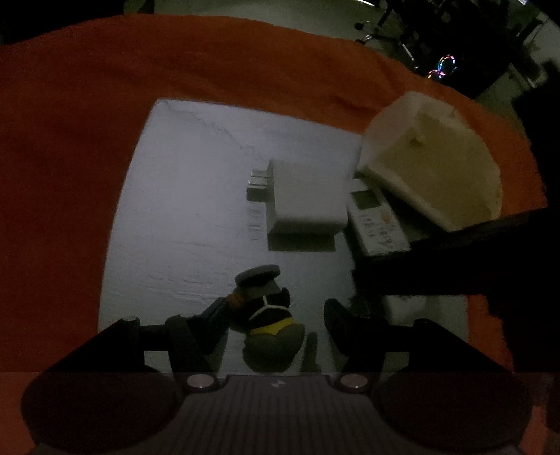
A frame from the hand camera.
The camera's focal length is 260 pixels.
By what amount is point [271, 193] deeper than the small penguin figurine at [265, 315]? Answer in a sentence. Measured from the camera, point [271, 193] sits behind the small penguin figurine at [265, 315] by 0.051 m.
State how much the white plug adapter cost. Can't tell from the photo.
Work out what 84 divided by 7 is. 12
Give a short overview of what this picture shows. A dimly lit view from above shows a gripper reaching over a pale, rectangular surface that lies on a reddish-orange one. Several small items are laid out there, including a dark figurine, a white plug adapter and a pale, rounded object near the right edge. Some dark clutter and a small, colourful glow can be seen in the background.
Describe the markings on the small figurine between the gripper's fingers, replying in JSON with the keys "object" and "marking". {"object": "small figurine", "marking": "a yellow band across a dark body"}
